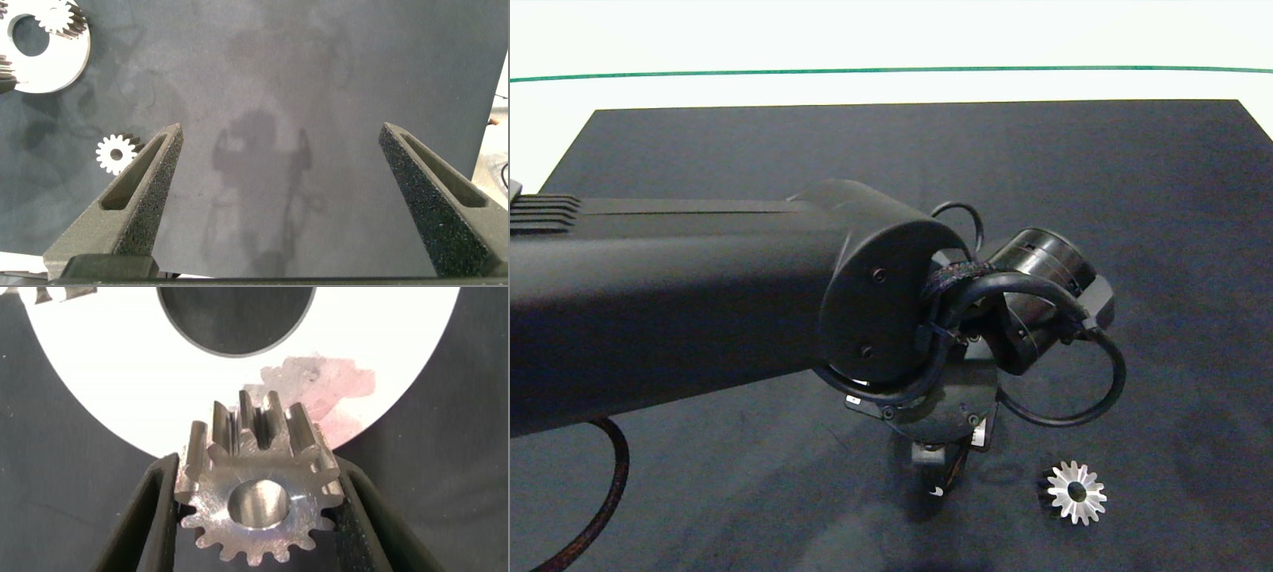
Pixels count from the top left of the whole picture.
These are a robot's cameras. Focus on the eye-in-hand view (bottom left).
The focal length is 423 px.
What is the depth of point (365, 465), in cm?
16.6
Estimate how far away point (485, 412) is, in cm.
15.5
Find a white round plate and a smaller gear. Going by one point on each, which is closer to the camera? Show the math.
White round plate: pixel (100, 366), depth ≈ 14.6 cm
Smaller gear: pixel (256, 502), depth ≈ 11.0 cm
Depths: 11.0 < 14.6
Answer: smaller gear
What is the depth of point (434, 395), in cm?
15.2
